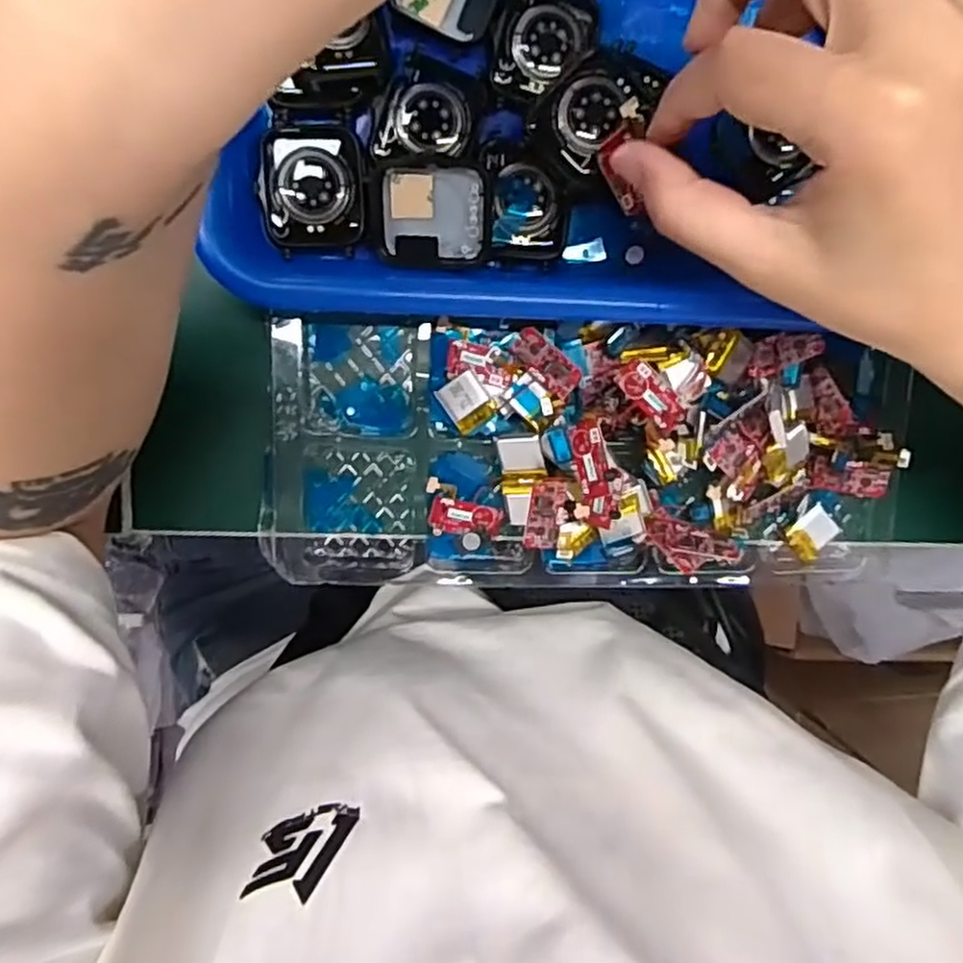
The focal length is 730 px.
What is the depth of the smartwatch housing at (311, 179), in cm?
25.5
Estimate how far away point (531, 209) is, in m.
0.26
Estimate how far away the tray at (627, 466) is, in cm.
29.5
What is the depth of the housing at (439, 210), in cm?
26.1
